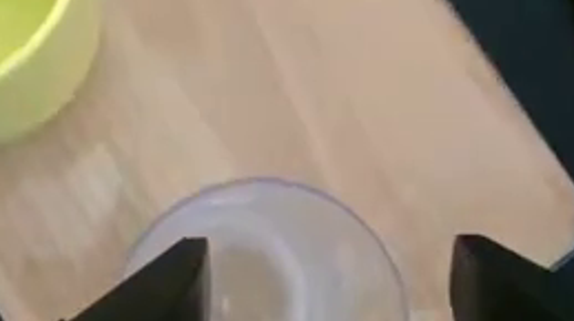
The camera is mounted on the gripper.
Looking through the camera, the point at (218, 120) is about twenty-five centimetres away.
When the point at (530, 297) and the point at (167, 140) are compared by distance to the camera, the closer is the point at (530, 297).
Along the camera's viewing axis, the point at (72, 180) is twenty-four centimetres out.
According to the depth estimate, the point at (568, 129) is thirty-three centimetres from the camera.
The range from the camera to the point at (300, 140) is twenty-six centimetres.
